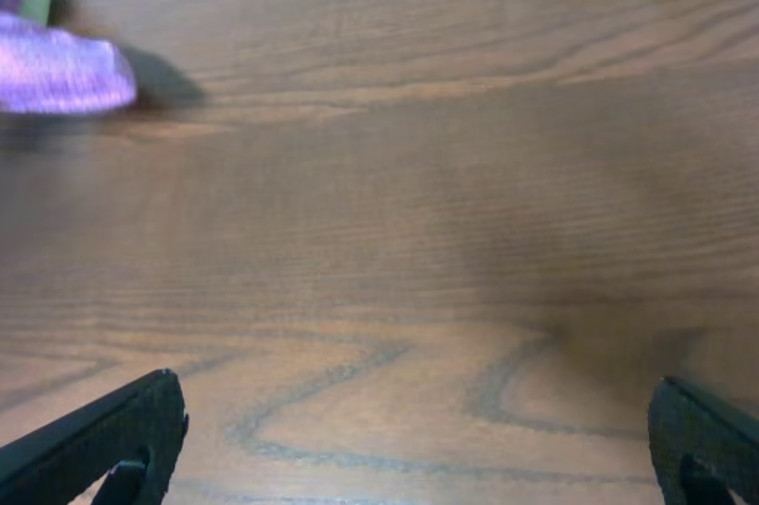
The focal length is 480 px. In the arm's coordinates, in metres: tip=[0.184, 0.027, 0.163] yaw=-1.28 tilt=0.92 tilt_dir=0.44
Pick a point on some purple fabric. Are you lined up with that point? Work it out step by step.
Purple fabric: at (34, 68)
Going straight down, the gripper lands at: (477, 457)
Gap right in the image: about -0.288 m
Gap up in the image: about 0.244 m
Image right, in the arm's axes = (cos(yaw), sin(yaw)) = (cos(-1.28), sin(-1.28)) = (0.287, -0.958)
Image up, in the arm's axes = (-sin(yaw), cos(yaw)) = (0.958, 0.287)
Move = gap right * image right + gap up * image up = -0.288 * (0.287, -0.958) + 0.244 * (0.958, 0.287) = (0.151, 0.346) m
Target = tip + move = (0.184, 0.027) + (0.151, 0.346) = (0.335, 0.373) m
Distance to move = sqrt(0.151^2 + 0.346^2) = 0.378 m
Lined up (within 0.02 m)? 0.378 >= 0.02, so no
